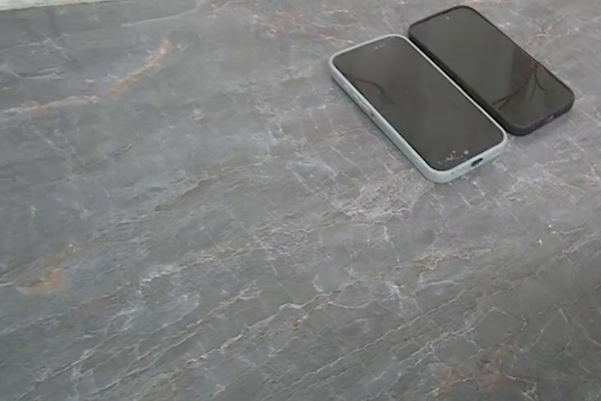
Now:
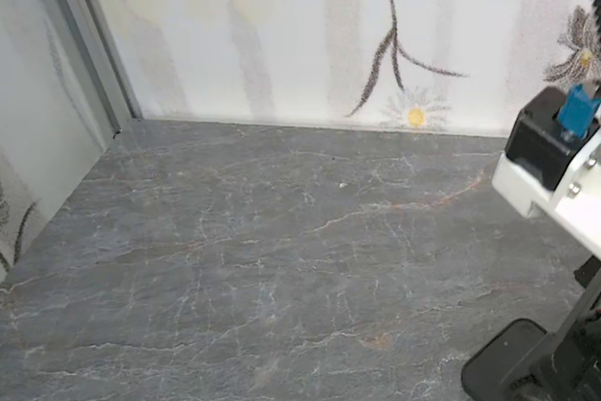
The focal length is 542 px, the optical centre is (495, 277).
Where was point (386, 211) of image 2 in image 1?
[34, 115]
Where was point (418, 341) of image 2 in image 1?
[106, 267]
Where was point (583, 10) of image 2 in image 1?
out of view
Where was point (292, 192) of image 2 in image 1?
out of view
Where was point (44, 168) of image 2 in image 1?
out of view
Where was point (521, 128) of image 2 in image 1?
moved
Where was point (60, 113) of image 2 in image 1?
out of view
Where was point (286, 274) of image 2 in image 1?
out of view
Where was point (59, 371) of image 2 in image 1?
out of view
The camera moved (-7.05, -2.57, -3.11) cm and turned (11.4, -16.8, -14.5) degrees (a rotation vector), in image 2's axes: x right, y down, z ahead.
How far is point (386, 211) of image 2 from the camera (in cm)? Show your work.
Same point in image 1: (34, 115)
Lens distortion: small, but non-square pixels can throw off triangulation
Estimated depth: about 49.3 cm
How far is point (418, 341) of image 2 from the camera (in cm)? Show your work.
Same point in image 1: (106, 267)
Lens distortion: small
Without the rotation = (106, 267) rotated by (-11.4, 16.8, 14.5) degrees = (308, 303)
Disparity in x = 308 - 418 = -110 px
Pixels from centre = 308 - 495 = -187 px
Depth = (focal length * move right - pixels from centre * move ahead) / disparity = (542 * (-7.05) - (-187) * (-3.11)) / (-110) = (-3821.1 - 581.57) / (-110) = -4402.67 / (-110) = 40.0 cm
